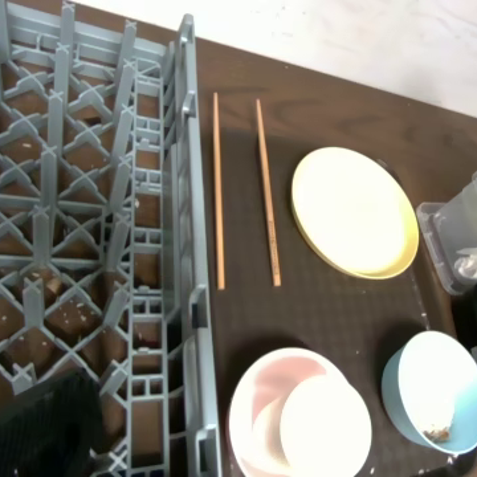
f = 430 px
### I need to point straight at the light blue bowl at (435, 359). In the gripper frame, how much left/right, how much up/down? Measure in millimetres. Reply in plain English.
To line the gripper up with the light blue bowl at (435, 359) in its own frame, it should move 155 mm to the right and 259 mm down.

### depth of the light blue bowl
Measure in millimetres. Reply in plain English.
The light blue bowl appears at a camera distance of 478 mm.

